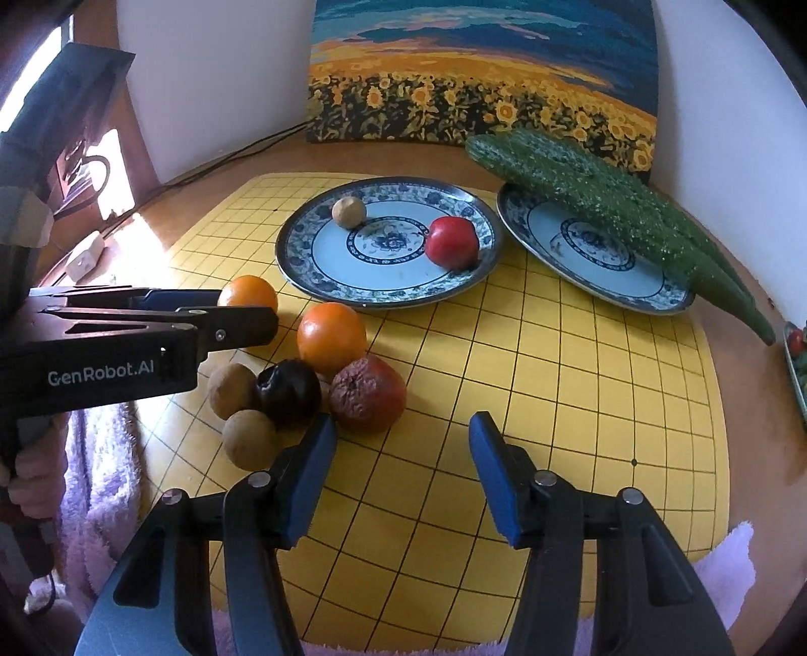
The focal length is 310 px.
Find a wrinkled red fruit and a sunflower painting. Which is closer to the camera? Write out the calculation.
Wrinkled red fruit: at (367, 394), depth: about 10.6 cm
Sunflower painting: at (479, 101), depth: about 29.2 cm
Depths: 10.6 < 29.2
Answer: wrinkled red fruit
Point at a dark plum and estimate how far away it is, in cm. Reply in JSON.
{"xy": [288, 390], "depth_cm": 10.9}
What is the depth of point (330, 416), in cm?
10.7
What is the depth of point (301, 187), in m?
0.262
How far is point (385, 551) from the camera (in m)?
0.095
